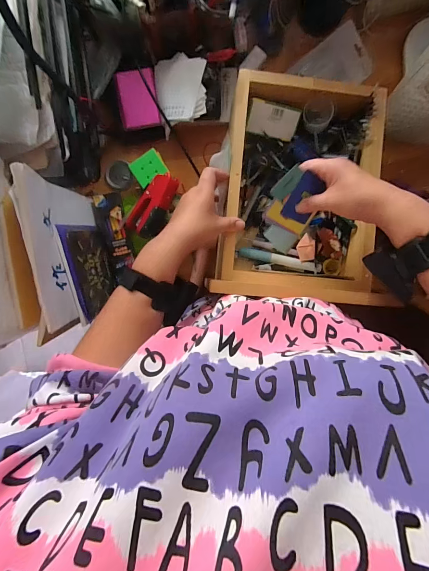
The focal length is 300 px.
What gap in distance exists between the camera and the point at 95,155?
1.688 feet

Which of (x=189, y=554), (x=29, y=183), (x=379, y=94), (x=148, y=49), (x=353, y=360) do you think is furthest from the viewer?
(x=148, y=49)

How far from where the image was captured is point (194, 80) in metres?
0.47

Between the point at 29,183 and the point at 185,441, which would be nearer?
the point at 185,441

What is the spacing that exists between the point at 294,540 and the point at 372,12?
28.02 inches

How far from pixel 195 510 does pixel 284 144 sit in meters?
0.51

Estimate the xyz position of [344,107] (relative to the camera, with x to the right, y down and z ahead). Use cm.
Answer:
(21.2, -29.1, 47.4)

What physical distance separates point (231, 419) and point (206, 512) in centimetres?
4.5

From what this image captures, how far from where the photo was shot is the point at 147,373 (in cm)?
26.9

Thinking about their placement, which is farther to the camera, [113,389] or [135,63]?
[135,63]

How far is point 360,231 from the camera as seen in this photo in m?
0.48

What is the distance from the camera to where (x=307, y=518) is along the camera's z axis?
0.14 m

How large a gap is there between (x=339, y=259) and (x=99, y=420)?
0.45 m

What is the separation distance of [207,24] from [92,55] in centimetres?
20.7

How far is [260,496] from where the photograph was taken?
0.15 metres

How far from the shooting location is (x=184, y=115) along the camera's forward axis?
18.80 inches

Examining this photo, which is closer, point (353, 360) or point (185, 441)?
point (185, 441)

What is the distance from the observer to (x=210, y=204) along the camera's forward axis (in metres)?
0.40

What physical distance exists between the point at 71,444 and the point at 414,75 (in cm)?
64.7

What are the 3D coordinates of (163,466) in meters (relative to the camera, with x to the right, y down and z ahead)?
(-0.027, 0.097, 0.168)

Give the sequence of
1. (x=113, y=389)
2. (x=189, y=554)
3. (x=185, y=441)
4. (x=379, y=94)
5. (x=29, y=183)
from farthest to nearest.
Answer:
1. (x=379, y=94)
2. (x=29, y=183)
3. (x=113, y=389)
4. (x=185, y=441)
5. (x=189, y=554)

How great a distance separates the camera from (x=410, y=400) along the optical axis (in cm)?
16.8

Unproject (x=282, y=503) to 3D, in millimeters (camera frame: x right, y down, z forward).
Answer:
(32, 100, 145)
